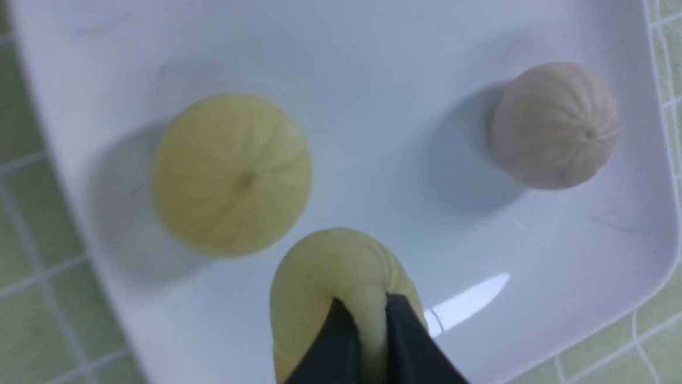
Seen from the camera, the point at <239, 339> lies at a depth of 22 cm.
distance from the point at <587, 243> to the point at <399, 53> is roughly 13 cm
In this image, the depth of the point at <252, 355> is roughly 22 cm.
The camera depth at the point at <61, 2> is 17 cm.
